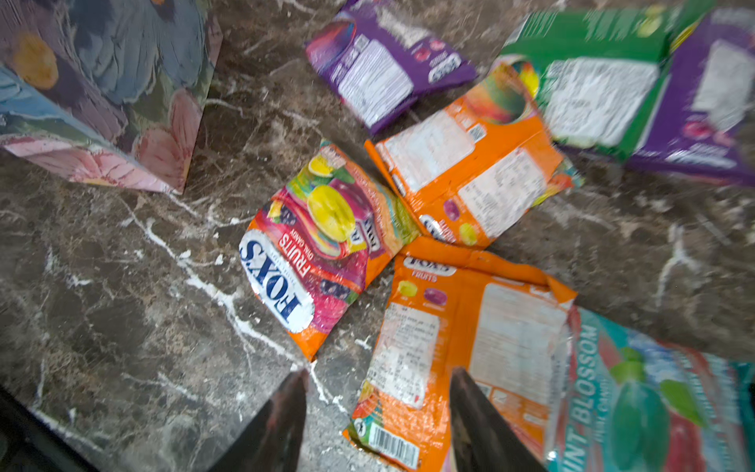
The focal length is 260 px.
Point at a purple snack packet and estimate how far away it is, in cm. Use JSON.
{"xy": [383, 63], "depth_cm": 25.7}
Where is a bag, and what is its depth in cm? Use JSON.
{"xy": [331, 228], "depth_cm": 21.6}
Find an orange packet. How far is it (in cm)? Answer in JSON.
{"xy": [476, 312], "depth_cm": 18.9}
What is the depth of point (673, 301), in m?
0.210
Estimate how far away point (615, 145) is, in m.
0.205
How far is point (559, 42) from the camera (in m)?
0.227
